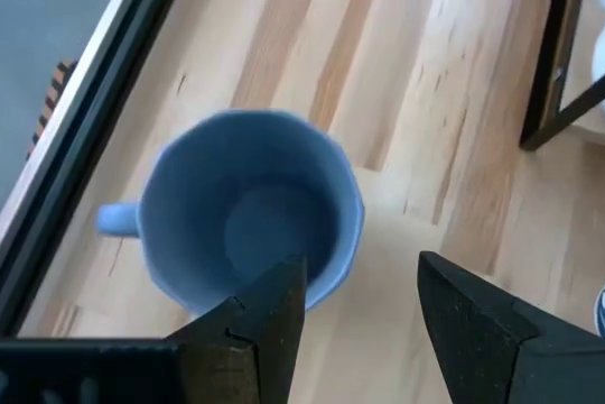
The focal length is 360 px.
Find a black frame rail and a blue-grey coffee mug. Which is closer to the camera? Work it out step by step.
Black frame rail: pixel (74, 168), depth ≈ 22.7 cm
Blue-grey coffee mug: pixel (248, 213), depth ≈ 19.0 cm
Compare the depths: 19.0 < 22.7
Answer: blue-grey coffee mug
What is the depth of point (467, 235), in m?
0.240
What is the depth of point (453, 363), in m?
0.083
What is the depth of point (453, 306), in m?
0.082
